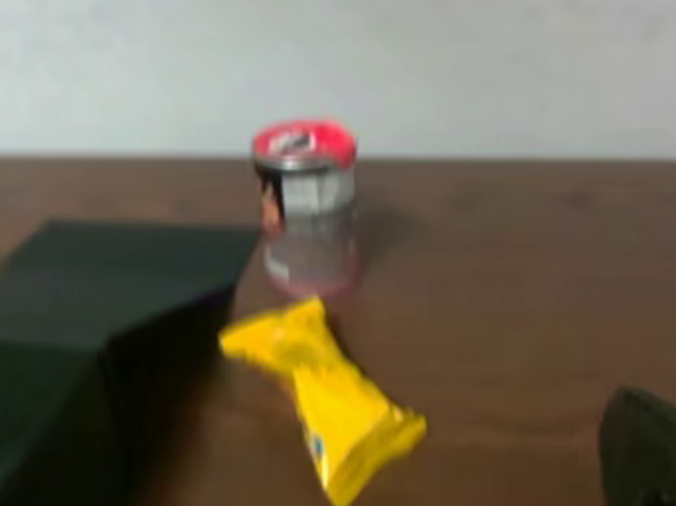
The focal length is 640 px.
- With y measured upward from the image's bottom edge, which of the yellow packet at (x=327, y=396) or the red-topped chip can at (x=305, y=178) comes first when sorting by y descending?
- The red-topped chip can.
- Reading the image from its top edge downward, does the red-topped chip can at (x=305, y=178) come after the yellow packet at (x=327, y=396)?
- No.
